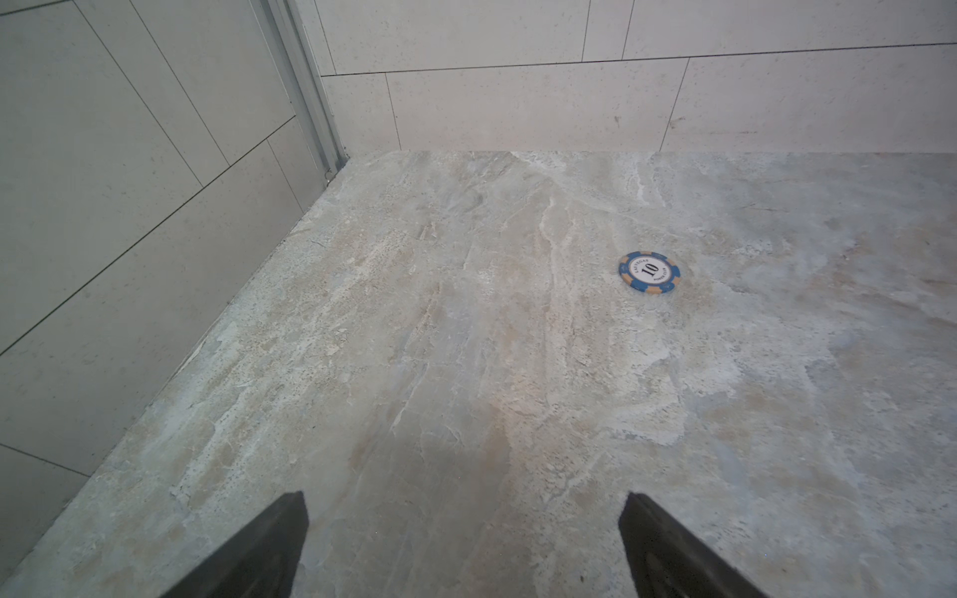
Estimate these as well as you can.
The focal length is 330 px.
Operator: Check whether the blue poker chip sits less than 280 mm away from the jaw tips. Answer yes or no.
Robot: yes
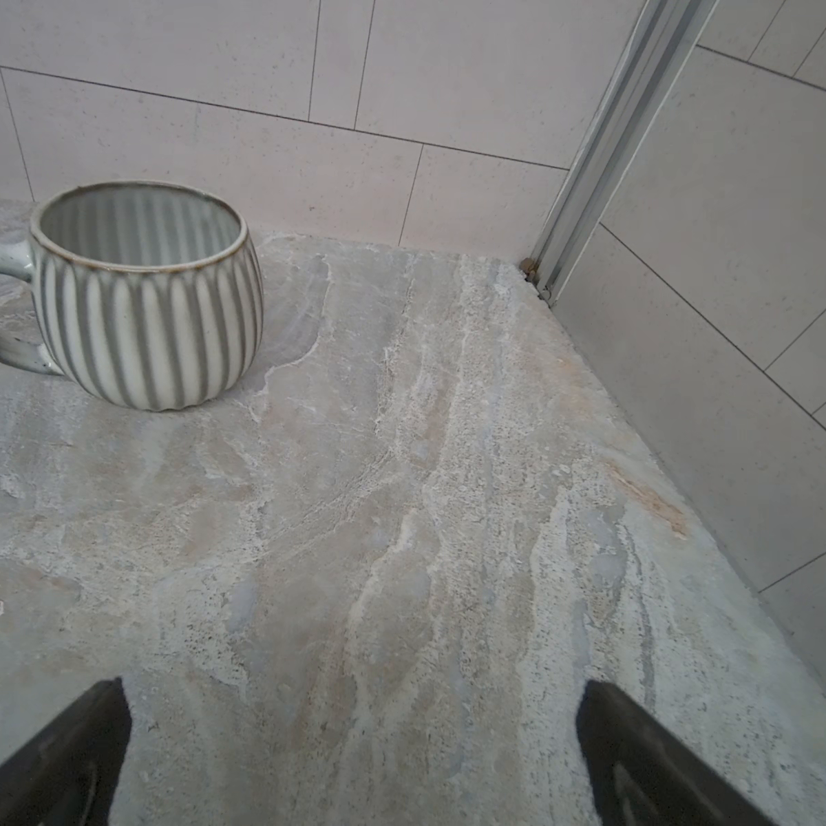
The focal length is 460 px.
Operator: Check whether the grey-striped mug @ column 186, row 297 sits less than 90 mm away from the jaw tips. Answer yes or no.
Robot: no
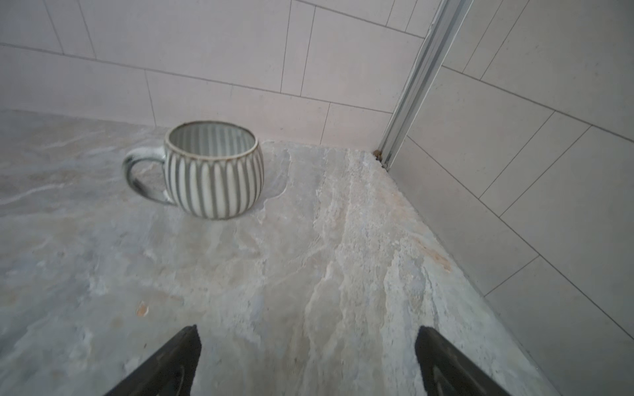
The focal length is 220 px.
Operator: Check whether the grey-striped mug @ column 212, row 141 sits less than 300 mm away from the jaw tips. Answer yes or no.
Robot: yes
